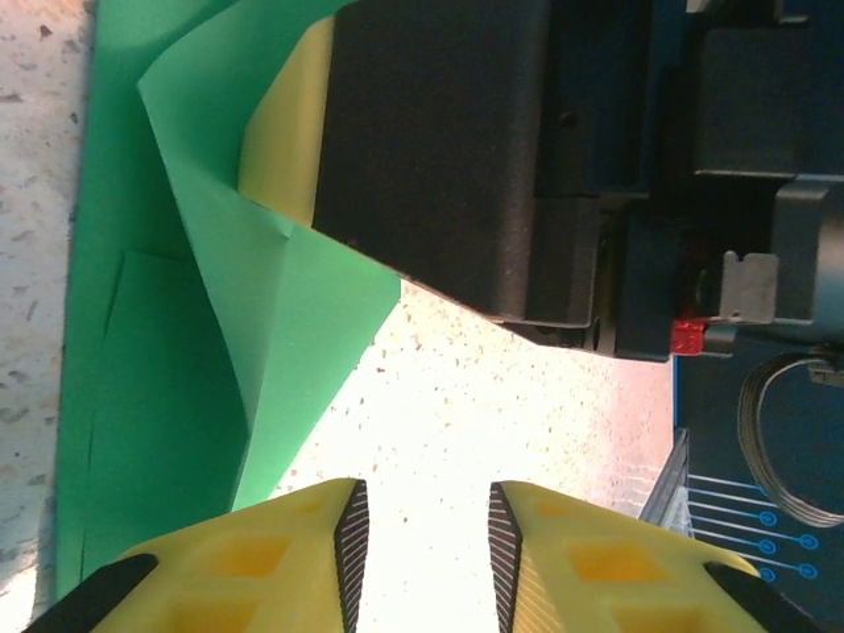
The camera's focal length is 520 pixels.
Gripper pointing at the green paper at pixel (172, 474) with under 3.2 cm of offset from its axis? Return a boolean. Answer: False
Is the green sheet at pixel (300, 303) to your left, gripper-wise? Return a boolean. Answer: True
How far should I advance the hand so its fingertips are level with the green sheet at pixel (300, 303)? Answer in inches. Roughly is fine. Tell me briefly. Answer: The axial distance from the jaws to the green sheet at pixel (300, 303) is 2 in.
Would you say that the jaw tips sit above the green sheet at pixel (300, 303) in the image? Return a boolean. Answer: False.
